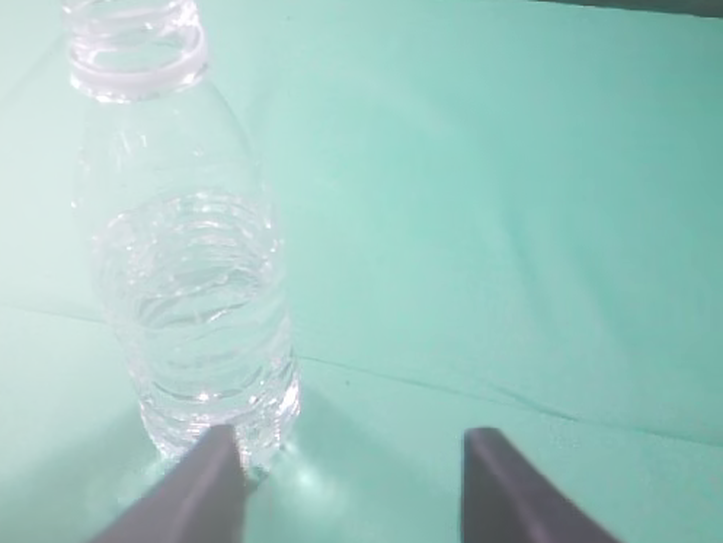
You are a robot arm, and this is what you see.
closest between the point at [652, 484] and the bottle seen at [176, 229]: the bottle seen at [176, 229]
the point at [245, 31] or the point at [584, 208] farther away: the point at [245, 31]
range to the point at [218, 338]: 8 inches
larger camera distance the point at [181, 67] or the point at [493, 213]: the point at [493, 213]
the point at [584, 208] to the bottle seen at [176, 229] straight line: 10 inches
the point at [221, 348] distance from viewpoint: 8 inches
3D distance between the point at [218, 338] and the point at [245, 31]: 13 inches
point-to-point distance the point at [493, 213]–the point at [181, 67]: 9 inches
